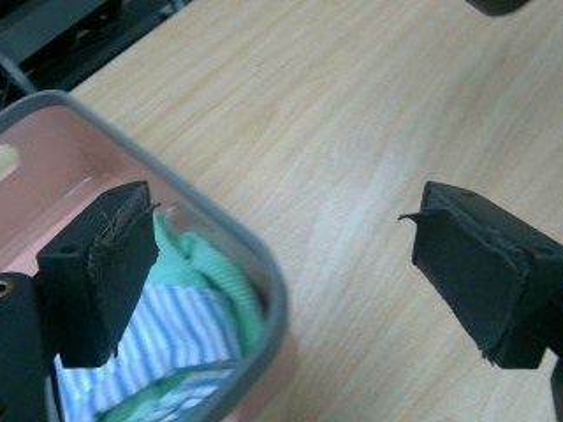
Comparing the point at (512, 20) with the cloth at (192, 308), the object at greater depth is the point at (512, 20).
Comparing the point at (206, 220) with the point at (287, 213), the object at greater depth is the point at (287, 213).
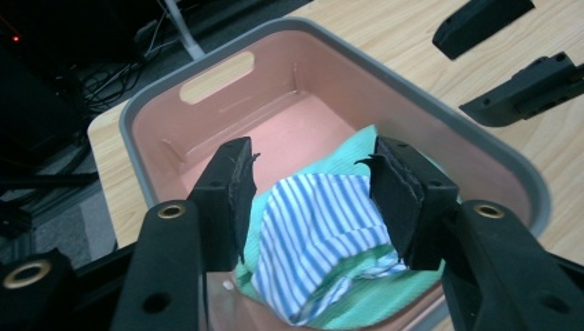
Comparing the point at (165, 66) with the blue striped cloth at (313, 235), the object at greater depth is the point at (165, 66).
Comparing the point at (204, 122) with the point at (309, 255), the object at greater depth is the point at (204, 122).
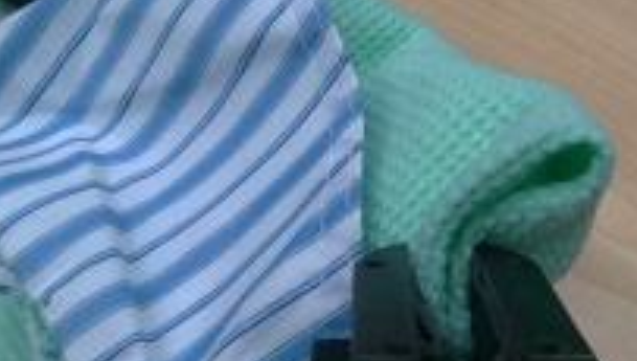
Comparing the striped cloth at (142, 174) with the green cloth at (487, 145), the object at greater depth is the striped cloth.
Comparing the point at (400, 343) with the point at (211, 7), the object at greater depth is the point at (211, 7).
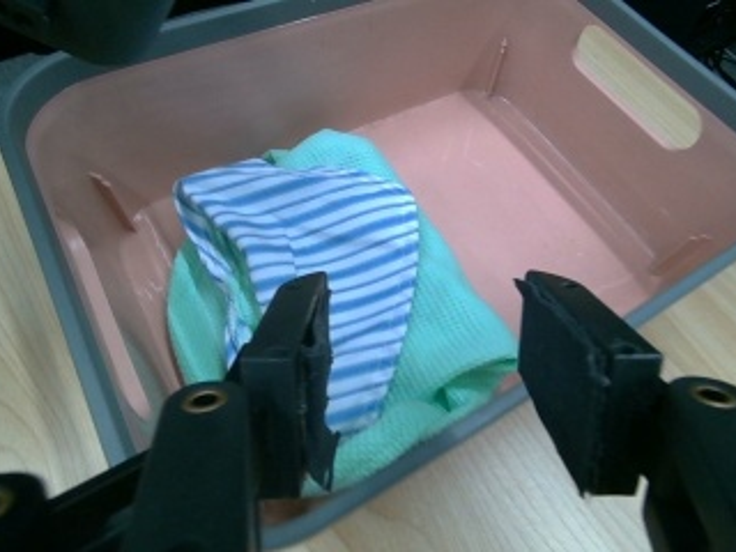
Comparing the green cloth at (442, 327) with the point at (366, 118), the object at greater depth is the point at (366, 118).
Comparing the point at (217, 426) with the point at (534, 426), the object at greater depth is the point at (534, 426).
